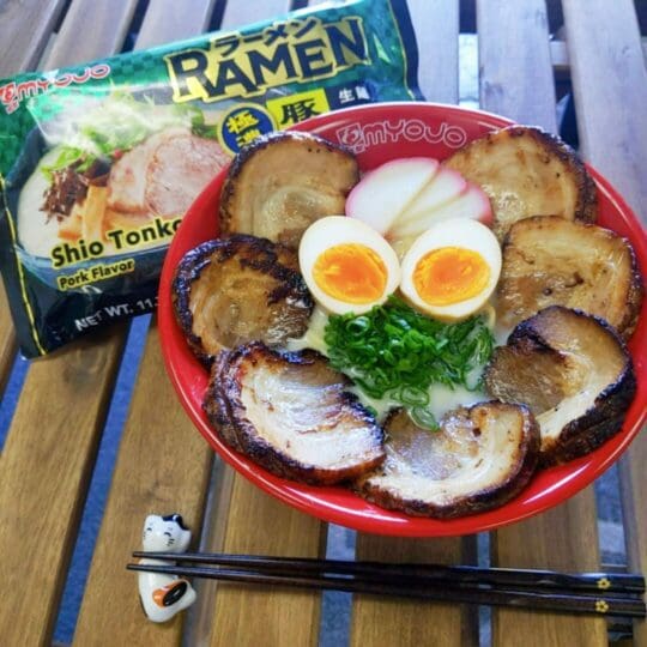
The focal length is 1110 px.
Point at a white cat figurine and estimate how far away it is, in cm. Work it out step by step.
Position in the image: (159, 584)
Edge pixels: (163, 621), (164, 517)
Size in the image = √((164 - 163)² + (621 - 517)²) = 104 px
Physical size ≈ 4.4 cm
Depth = focal length × physical size / size in the image = 1110 × 4.4 / 104 = 47.0 cm
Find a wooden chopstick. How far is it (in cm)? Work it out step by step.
Position in the image: (424, 573)
Edge pixels: (133, 555), (644, 584)
Size in the image = √((644 - 133)² + (584 - 555)²) = 512 px
Physical size ≈ 20.8 cm
Depth = focal length × physical size / size in the image = 1110 × 20.8 / 512 = 45.1 cm
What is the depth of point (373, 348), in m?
0.481
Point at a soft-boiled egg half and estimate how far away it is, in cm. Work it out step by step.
Position in the image: (348, 265)
Edge pixels: (306, 230), (386, 297)
Size in the image = √((386 - 306)² + (297 - 230)²) = 104 px
Physical size ≈ 4.7 cm
Depth = focal length × physical size / size in the image = 1110 × 4.7 / 104 = 50.2 cm
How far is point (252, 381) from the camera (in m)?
0.453
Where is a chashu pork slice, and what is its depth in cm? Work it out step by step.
Position in the image: (454, 461)
Edge pixels: (356, 488), (538, 437)
Size in the image = √((538 - 356)² + (488 - 437)²) = 189 px
Physical size ≈ 7.4 cm
Depth = focal length × physical size / size in the image = 1110 × 7.4 / 189 = 43.5 cm
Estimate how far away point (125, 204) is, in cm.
54.0
